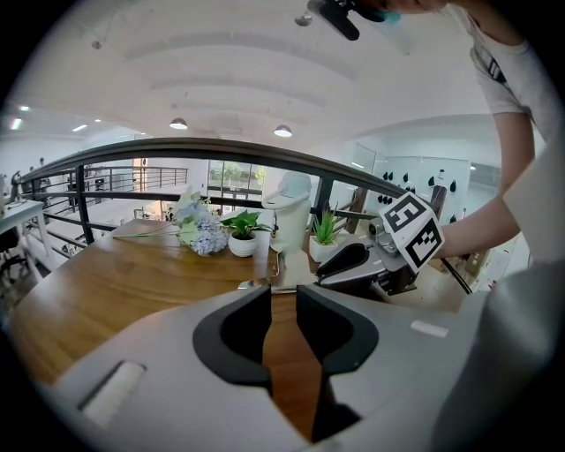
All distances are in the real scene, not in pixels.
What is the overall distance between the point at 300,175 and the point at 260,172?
507.9cm

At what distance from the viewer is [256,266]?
0.809 ft

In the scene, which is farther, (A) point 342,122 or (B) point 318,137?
(B) point 318,137

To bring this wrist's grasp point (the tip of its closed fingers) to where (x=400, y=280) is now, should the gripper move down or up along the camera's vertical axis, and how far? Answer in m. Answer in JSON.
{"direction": "down", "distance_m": 0.036}

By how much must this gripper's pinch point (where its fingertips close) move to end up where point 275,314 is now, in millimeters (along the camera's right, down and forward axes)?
(-19, 65, 44)

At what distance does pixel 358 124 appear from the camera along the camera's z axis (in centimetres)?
217.7

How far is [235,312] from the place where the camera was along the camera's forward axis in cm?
6.6

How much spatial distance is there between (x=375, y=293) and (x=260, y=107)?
184.84 inches

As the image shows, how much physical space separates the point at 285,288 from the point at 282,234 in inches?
4.85

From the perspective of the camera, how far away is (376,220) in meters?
0.18

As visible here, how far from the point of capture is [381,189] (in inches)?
26.13

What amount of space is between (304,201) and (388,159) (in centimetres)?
471.6

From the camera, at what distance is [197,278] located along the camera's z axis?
0.18 m

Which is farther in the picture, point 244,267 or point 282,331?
point 244,267

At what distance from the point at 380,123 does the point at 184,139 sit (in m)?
2.86

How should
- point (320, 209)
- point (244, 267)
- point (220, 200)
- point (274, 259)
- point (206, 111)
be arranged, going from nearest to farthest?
point (244, 267), point (274, 259), point (220, 200), point (320, 209), point (206, 111)

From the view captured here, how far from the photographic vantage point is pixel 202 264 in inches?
8.56

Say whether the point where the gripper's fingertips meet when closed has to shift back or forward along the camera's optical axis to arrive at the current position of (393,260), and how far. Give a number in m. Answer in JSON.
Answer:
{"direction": "forward", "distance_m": 0.036}

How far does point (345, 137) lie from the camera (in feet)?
8.87

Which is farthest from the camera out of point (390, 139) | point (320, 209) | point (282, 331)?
point (390, 139)

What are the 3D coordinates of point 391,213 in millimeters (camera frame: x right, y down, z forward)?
(158, -16, 165)

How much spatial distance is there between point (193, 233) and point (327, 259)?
257 millimetres

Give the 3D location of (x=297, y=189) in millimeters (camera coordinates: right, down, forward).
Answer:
(26, -71, 266)

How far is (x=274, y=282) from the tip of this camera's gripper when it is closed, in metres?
0.11

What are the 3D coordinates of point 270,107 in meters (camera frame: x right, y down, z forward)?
(-0.396, -3.395, 3.122)

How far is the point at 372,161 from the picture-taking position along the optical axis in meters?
3.38

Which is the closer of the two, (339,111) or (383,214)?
(383,214)
